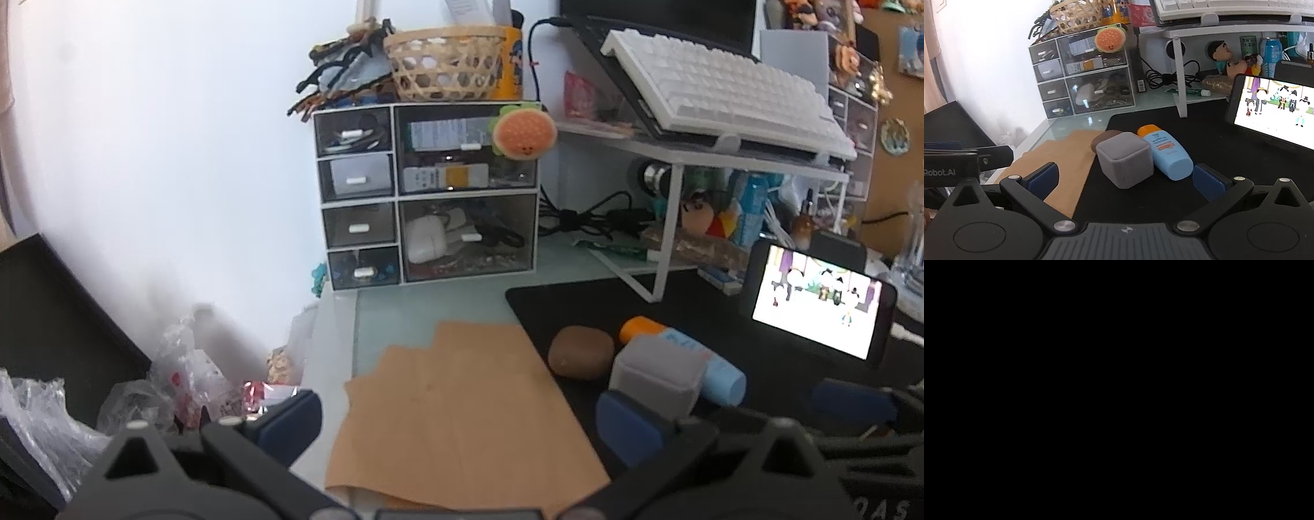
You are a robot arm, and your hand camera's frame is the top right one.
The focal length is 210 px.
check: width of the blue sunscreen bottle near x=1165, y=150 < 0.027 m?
No.

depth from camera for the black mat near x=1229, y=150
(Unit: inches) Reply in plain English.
Relative to the camera, the black mat near x=1229, y=150 sits at a depth of 9.6 in.

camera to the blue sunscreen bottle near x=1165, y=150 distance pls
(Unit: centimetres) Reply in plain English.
The blue sunscreen bottle near x=1165, y=150 lies at roughly 23.5 cm from the camera.

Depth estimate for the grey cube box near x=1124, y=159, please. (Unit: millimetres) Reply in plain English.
The camera sees the grey cube box near x=1124, y=159 at a depth of 206 mm.

